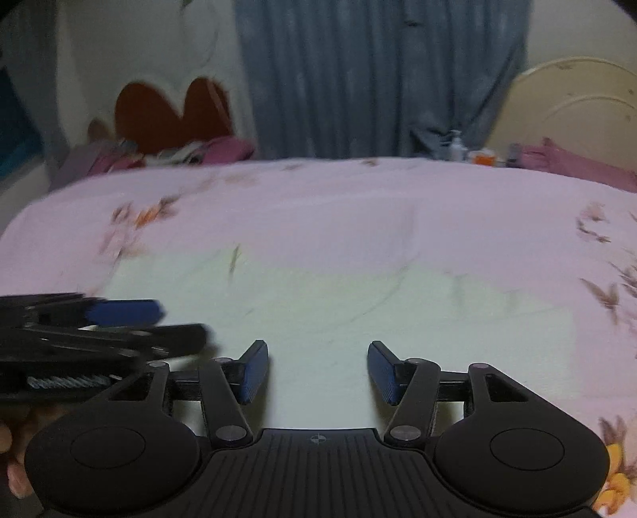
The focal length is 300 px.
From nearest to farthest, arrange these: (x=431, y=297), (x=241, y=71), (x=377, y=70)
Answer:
1. (x=431, y=297)
2. (x=377, y=70)
3. (x=241, y=71)

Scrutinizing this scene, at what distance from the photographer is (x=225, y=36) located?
3.549 ft

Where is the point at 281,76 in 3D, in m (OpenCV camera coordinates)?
(-0.174, -0.934, 1.157)

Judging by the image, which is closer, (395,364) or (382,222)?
(395,364)

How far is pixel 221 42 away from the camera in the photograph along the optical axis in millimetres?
1103

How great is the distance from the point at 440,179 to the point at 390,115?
1062 millimetres

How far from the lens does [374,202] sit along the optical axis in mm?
307

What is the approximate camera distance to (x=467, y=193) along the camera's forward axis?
0.304 m

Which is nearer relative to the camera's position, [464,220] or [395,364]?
[395,364]

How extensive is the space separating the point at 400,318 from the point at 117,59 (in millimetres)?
2192

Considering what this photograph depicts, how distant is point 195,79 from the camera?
4.100ft

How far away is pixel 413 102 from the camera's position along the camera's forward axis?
1.116 meters

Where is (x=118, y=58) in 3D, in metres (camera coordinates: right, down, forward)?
(-1.287, -1.390, 1.178)

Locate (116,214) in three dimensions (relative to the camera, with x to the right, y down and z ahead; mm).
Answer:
(-309, -94, 371)

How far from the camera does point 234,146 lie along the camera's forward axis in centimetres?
141.3

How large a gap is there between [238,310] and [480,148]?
136.2 centimetres

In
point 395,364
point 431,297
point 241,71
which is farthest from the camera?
point 241,71

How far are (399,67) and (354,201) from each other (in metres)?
1.133

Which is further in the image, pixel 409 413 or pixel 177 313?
pixel 177 313

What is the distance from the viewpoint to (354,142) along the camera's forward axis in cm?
132.3

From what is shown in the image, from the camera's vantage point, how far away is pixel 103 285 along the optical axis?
26.5cm

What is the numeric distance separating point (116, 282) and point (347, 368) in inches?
10.01

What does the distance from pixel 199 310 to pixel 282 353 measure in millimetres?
83
